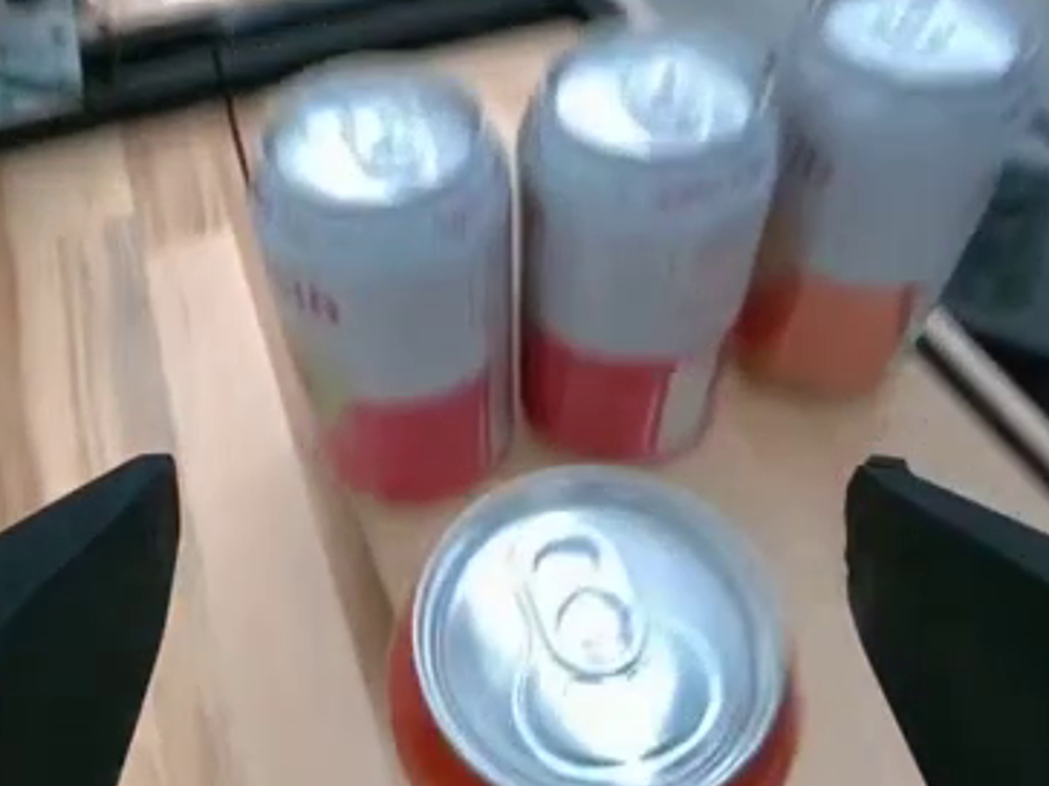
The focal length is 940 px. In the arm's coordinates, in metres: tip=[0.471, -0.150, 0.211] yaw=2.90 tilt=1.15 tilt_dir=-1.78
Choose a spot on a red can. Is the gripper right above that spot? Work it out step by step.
Red can: pixel (593, 657)
Spot straight below the gripper: (518, 744)
Error right in the picture ≈ 0.014 m
Error up in the picture ≈ 0.014 m
Picture right, in the arm's axes = (cos(yaw), sin(yaw)) = (cos(2.90), sin(2.90)) = (-0.971, 0.239)
Picture up, in the arm's axes = (-sin(yaw), cos(yaw)) = (-0.239, -0.971)
Move = error right × picture right + error up × picture up = 0.014 × (-0.971, 0.239) + 0.014 × (-0.239, -0.971) = (-0.017, -0.010) m
Goal = tip + move = (0.471, -0.150) + (-0.017, -0.010) = (0.454, -0.160) m
Distance to move = √((-0.017)² + (-0.010)²) = 0.01972 m
Lined up (within 0.02 m)? 0.01972 < 0.02, so yes
